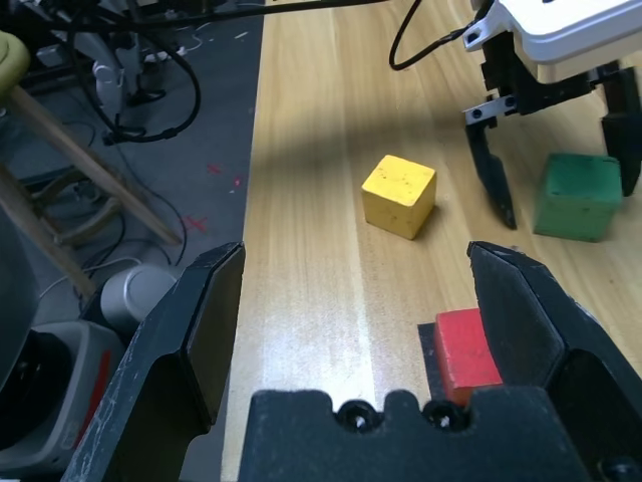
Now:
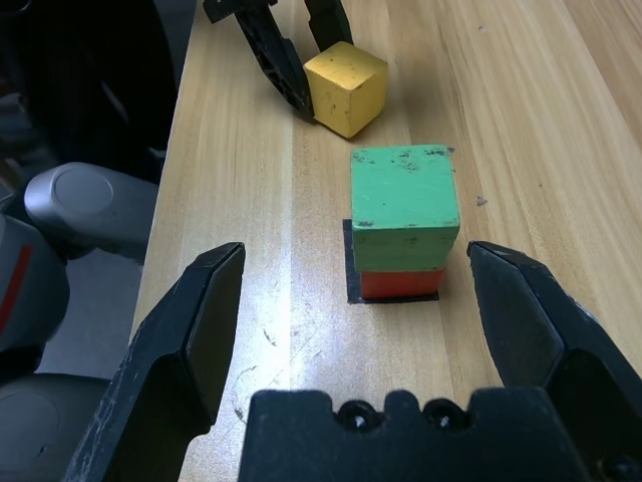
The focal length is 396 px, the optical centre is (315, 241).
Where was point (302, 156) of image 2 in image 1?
[368, 262]
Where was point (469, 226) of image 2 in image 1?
hidden
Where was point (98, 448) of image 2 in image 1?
on the gripper
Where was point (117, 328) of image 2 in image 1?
hidden
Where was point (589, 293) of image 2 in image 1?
out of view
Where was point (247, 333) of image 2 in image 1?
hidden
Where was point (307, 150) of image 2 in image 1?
[372, 256]
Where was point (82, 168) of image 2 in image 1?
[153, 268]
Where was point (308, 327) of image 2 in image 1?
hidden
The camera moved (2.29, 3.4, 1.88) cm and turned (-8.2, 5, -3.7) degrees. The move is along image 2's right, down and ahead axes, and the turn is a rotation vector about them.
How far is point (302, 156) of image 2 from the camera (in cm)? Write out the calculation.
Match in image 1: (368, 262)
Lens distortion: small
With the camera's turn undone = (368, 262) rotated by (8.2, -5, 3.7) degrees = (334, 208)
Shift in y = 208 - 156 = 52 px
Pixels from centre = 208 - 241 = -33 px
Depth = (focal length * move down - pixels from centre * move ahead) / shift = (396 * 3.4 - (-33) * 1.88) / 52 = (1346.4 - (-62.04)) / 52 = 1408.44 / 52 = 27.1 cm
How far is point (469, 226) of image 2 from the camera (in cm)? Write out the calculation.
Match in image 1: hidden, so can't triangulate
Estimated depth ~ 23.2 cm
